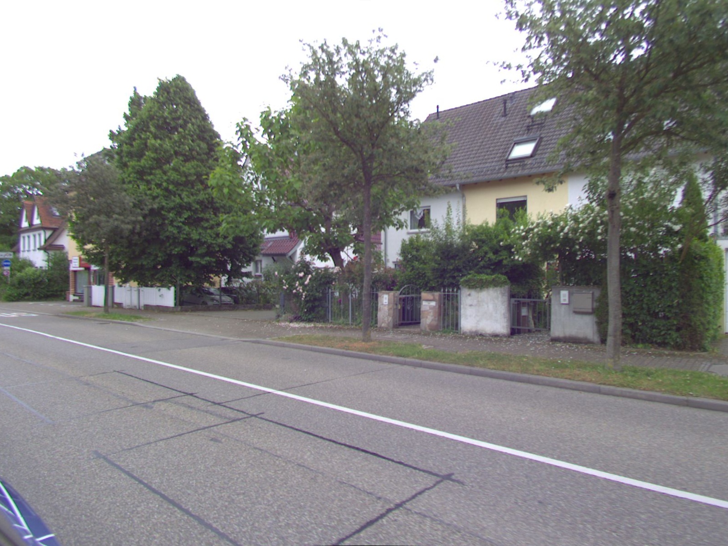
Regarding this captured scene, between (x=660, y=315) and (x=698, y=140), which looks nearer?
(x=698, y=140)

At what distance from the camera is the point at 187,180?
21.7 m

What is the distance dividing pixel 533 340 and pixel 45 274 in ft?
149

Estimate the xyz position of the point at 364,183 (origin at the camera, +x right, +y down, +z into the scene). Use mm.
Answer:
(14, -1952, 10134)

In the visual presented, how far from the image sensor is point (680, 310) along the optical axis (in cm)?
866

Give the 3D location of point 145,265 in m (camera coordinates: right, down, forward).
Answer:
(-10.25, -0.31, 21.46)

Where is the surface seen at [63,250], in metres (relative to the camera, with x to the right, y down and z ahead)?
(-28.26, -2.10, 42.94)

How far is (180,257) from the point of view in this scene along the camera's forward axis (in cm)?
2330

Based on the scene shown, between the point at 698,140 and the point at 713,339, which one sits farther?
the point at 713,339

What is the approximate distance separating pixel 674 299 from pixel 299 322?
10.7 metres

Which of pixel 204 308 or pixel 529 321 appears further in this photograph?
pixel 204 308

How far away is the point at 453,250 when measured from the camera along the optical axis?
40.2 feet

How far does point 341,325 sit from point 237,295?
11.9 metres

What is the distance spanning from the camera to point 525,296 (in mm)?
12666

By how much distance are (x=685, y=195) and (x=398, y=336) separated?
7096mm

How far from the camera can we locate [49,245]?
42.1 m

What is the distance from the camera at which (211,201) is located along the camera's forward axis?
2251 centimetres

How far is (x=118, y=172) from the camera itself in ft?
75.3

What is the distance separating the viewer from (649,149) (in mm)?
8170

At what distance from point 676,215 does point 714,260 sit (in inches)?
45.7

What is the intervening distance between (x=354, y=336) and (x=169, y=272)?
1379cm

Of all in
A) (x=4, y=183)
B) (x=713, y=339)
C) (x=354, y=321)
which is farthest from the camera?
(x=4, y=183)

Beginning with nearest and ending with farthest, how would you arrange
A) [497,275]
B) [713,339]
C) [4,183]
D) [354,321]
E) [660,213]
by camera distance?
[713,339] → [660,213] → [497,275] → [354,321] → [4,183]
